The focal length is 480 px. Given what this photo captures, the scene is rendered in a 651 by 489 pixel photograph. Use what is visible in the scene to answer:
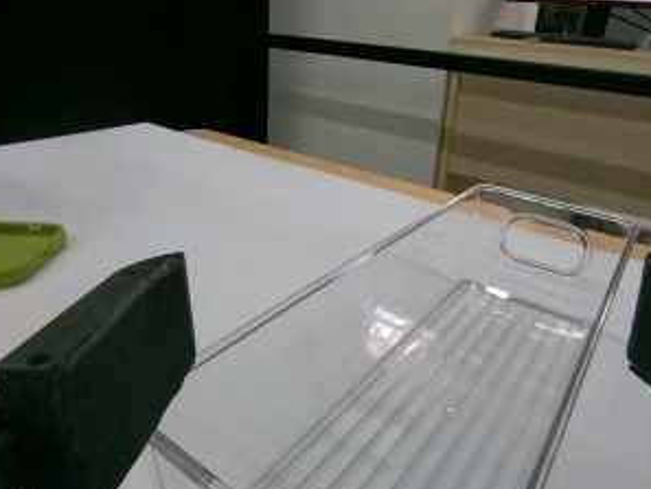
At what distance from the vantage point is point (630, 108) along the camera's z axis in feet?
3.840

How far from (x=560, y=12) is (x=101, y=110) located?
2.263m

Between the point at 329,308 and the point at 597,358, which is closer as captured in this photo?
the point at 329,308

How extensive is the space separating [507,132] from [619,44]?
1.341 ft

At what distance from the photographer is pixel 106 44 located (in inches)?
55.67

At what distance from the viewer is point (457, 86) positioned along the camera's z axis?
144.0cm

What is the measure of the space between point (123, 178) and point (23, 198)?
91mm

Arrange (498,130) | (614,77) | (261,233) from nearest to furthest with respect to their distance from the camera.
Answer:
(261,233) < (614,77) < (498,130)

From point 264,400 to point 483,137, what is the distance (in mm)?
1421

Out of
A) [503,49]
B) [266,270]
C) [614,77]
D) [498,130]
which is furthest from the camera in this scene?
[498,130]

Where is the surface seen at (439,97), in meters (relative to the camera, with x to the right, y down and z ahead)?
(0.359, -0.460, 1.461)

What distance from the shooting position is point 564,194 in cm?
135.6

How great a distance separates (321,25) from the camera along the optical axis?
5.287 ft

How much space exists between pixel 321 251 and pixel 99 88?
1.326 metres

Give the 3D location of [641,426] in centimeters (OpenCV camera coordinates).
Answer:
(14.9, 8.6, 21.2)

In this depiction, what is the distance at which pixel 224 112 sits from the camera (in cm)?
163.5

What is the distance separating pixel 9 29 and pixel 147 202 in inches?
43.75

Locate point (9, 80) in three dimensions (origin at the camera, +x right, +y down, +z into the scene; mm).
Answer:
(-790, -415, 1262)

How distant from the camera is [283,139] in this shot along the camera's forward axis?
6.260 ft

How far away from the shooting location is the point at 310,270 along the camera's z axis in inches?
13.52

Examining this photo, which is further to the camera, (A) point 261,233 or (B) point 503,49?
(B) point 503,49

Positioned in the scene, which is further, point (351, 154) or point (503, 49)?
point (351, 154)

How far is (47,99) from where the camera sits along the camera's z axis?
4.397 ft
